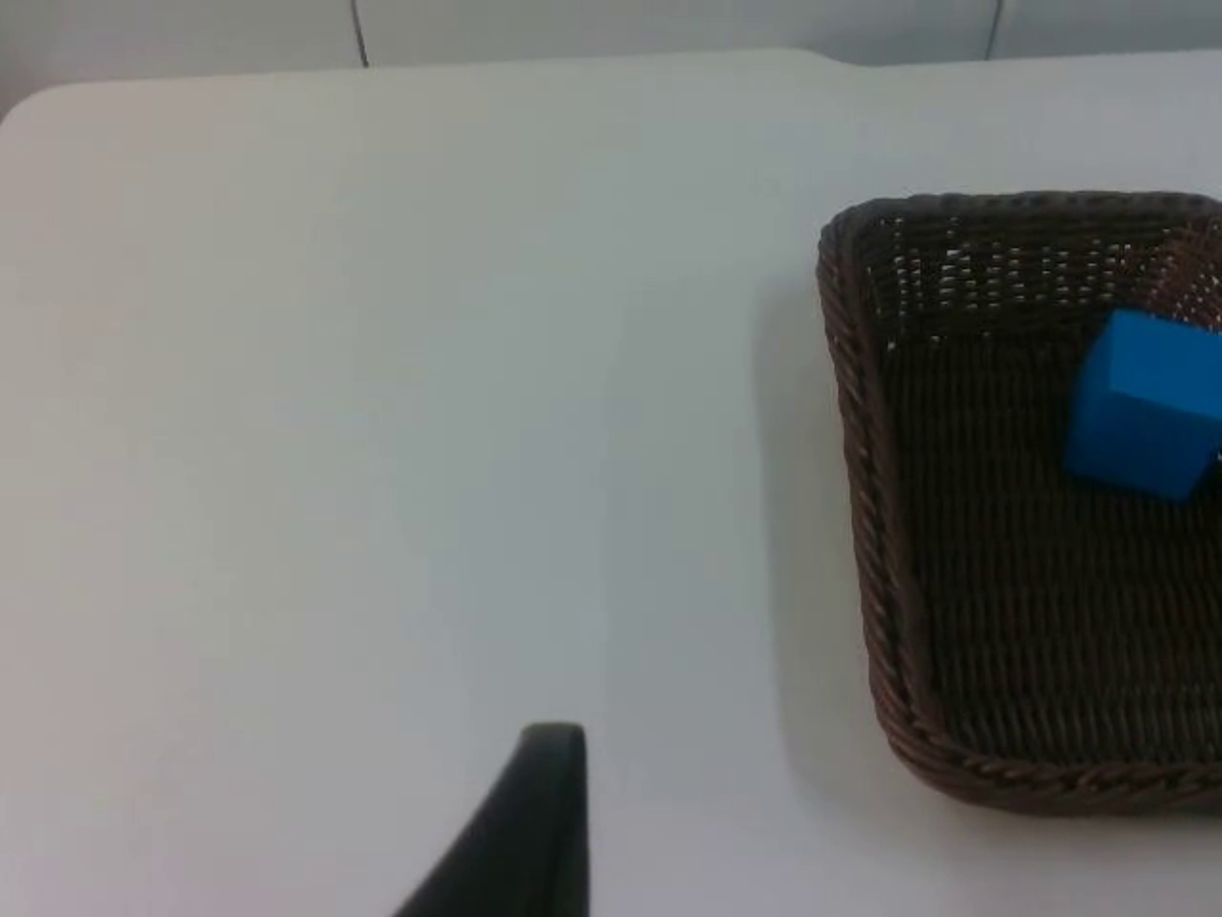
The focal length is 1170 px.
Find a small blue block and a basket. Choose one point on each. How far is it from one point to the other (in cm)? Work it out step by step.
Small blue block: at (1148, 402), depth ≈ 45.4 cm
Basket: at (1041, 606), depth ≈ 46.1 cm
Offset in the image plane ≈ 8.8 cm
Depth offset = 46.1 − 45.4 = 0.7 cm
Straight-line distance = √(offset in the image plane² + depth offset²) = √(8.8² + 0.7²) = 8.8 cm
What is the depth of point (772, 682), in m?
0.451
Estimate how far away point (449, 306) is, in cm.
59.8
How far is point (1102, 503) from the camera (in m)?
0.494
